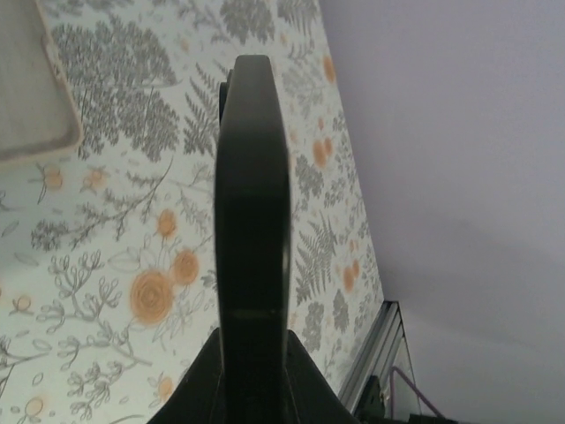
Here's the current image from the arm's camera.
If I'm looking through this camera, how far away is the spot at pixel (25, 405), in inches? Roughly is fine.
7

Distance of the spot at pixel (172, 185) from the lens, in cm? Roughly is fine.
30

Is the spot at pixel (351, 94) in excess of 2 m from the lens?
Nope

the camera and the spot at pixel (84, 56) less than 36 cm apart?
Yep

